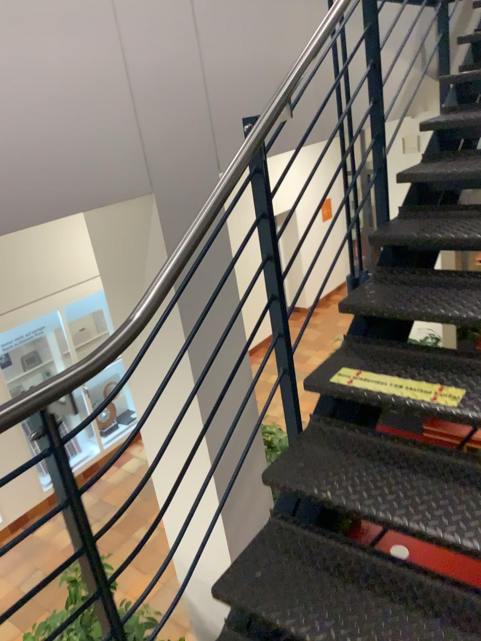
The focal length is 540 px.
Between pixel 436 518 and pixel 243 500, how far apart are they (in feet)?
7.21

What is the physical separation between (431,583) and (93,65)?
2.17 m

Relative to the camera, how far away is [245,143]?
1.41m

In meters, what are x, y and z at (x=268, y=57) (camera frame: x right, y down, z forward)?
(0.17, -1.49, 3.13)

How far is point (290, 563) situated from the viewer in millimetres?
1542

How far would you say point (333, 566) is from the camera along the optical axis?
1.51 m

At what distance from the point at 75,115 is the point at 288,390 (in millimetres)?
1371

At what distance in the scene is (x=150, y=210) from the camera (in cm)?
263

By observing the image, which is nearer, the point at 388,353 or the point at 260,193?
the point at 260,193

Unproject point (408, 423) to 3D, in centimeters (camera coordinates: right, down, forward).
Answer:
(51, 33, 163)

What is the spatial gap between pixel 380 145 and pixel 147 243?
1.21 m

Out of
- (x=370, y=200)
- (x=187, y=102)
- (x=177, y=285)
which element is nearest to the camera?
(x=177, y=285)

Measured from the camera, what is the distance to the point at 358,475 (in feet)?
5.15

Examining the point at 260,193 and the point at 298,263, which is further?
the point at 298,263

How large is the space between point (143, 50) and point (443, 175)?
56.0 inches

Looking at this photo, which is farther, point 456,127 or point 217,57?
point 217,57

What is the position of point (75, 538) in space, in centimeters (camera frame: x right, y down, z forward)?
(-37, 51, 121)

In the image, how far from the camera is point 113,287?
2.88m

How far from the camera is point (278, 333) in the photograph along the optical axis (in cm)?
175

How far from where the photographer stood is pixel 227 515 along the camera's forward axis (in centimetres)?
333

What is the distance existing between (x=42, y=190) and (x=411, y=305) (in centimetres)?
143

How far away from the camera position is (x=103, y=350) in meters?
1.02

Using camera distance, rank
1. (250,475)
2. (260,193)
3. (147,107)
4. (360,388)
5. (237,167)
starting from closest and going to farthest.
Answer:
1. (237,167)
2. (260,193)
3. (360,388)
4. (147,107)
5. (250,475)
